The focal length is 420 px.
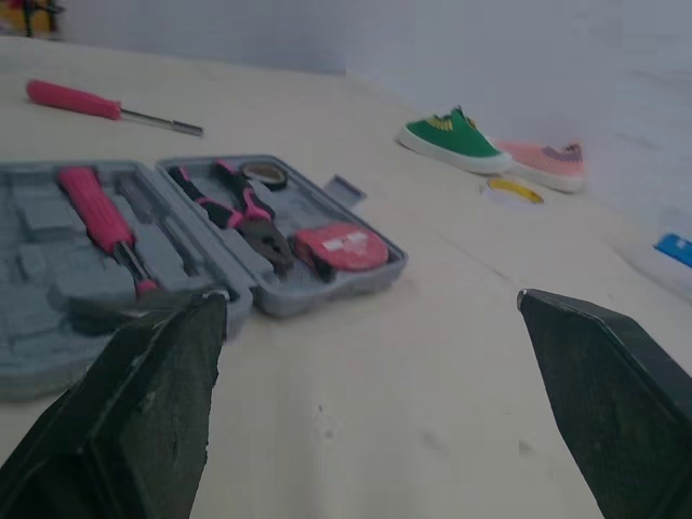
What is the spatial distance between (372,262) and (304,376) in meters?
0.099

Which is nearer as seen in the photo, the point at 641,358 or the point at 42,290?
the point at 641,358

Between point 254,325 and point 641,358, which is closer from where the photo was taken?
point 641,358

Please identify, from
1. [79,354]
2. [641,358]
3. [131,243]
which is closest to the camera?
[641,358]

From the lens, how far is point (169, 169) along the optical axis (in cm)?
35.4

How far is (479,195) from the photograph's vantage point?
21.49 inches

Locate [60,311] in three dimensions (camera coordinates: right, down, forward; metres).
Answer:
(-0.141, 0.026, 0.207)

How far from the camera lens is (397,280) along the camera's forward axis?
322 mm

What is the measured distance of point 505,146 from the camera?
675 mm

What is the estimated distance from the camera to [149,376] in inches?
2.40

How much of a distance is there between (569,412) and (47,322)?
22.2 centimetres

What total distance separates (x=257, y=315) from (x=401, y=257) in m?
0.115

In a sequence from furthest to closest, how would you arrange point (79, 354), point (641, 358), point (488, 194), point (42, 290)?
point (488, 194)
point (42, 290)
point (79, 354)
point (641, 358)

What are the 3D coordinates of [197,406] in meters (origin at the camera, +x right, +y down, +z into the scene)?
(-0.028, 0.028, 0.079)

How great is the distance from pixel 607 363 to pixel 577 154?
26.41 inches

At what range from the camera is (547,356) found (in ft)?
0.290

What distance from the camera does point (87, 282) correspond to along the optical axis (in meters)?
0.219

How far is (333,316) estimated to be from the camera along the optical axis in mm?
267

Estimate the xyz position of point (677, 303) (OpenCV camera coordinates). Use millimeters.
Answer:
(323, 44, 411)

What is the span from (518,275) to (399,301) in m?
0.140

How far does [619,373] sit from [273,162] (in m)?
0.381

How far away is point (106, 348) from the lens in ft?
0.216

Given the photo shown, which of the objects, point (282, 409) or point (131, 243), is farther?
point (131, 243)
